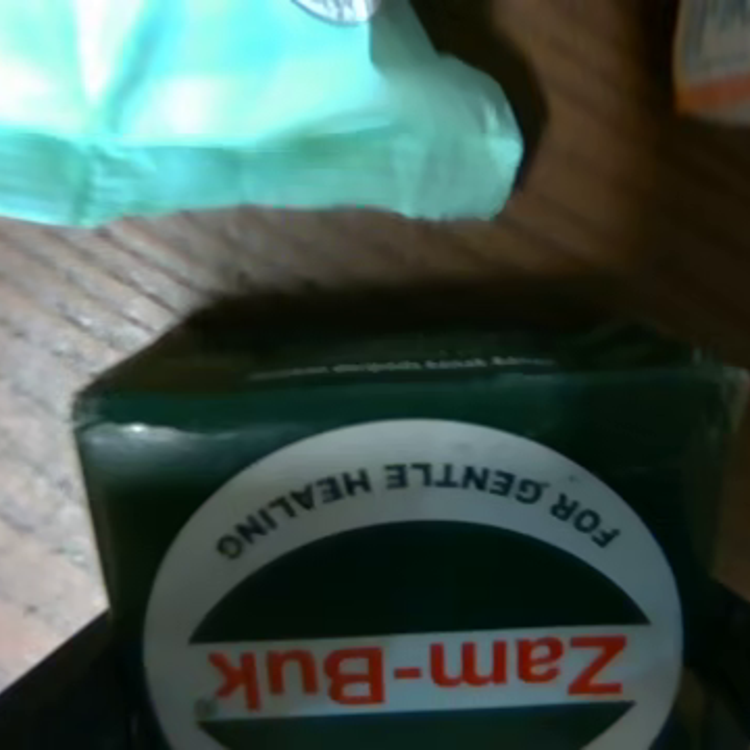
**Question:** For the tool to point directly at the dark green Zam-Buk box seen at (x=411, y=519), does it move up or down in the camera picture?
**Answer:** up

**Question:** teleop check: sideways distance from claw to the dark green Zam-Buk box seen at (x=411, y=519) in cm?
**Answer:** right: 0.3

